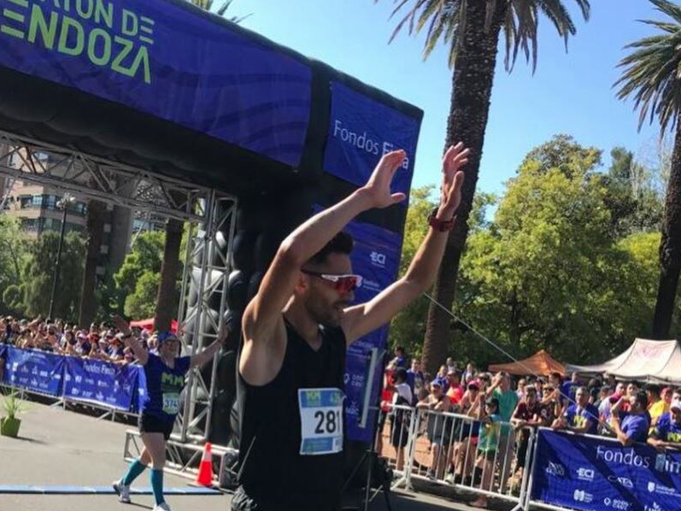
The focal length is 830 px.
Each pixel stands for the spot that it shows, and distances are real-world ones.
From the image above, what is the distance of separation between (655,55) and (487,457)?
20.3 metres

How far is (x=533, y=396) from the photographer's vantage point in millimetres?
11509

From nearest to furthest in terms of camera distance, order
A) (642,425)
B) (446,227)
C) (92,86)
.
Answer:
(446,227) → (92,86) → (642,425)

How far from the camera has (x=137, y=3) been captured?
8.74 m

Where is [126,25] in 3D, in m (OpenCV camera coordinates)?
(-2.22, -2.38, 8.61)

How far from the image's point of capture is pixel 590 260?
107ft

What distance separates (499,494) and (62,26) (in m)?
7.91

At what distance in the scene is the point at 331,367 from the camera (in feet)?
9.36

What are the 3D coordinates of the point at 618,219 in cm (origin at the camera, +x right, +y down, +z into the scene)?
(1439, -188, 4325)

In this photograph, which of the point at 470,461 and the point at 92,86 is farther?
the point at 470,461

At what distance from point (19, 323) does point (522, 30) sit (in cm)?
1529

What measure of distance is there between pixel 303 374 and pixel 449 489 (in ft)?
32.6

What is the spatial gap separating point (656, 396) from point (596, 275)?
64.5 feet

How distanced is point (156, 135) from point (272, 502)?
6.87m

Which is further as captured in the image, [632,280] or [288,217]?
[632,280]

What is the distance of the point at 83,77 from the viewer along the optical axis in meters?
8.26

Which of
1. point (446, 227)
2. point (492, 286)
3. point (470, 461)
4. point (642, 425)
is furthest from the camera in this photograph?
point (492, 286)

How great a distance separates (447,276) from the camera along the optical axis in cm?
1638

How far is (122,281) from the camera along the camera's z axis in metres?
61.5

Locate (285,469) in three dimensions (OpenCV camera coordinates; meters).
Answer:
(-0.18, 0.69, 2.69)

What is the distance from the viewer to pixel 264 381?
2.65 m

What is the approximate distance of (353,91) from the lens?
35.7 feet

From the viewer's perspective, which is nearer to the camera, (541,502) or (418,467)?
(541,502)
